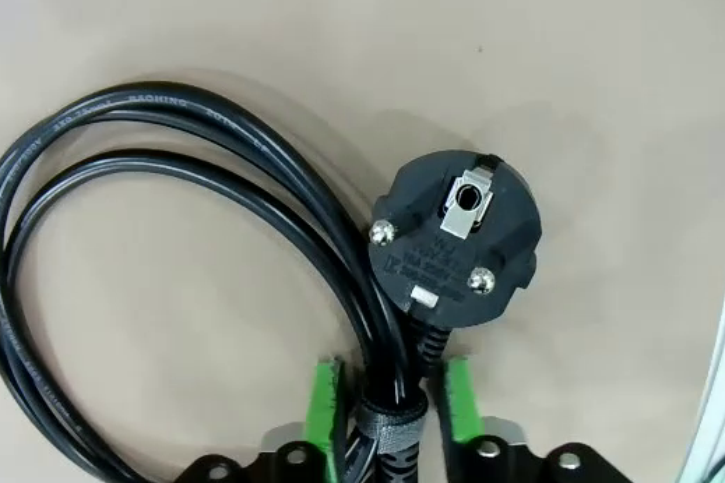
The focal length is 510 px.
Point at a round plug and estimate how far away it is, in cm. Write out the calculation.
Pixel: (458, 239)
Edges: (439, 328), (468, 151)
Span in pixels = √((468 - 439)² + (328 - 151)²) = 179 px
Real span ≈ 3.8 cm
Depth = focal length × real span / span in pixels = 510 × 3.8 / 179 = 10.8 cm
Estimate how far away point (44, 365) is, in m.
0.155
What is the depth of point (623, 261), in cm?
14.3
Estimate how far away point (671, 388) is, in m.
0.161
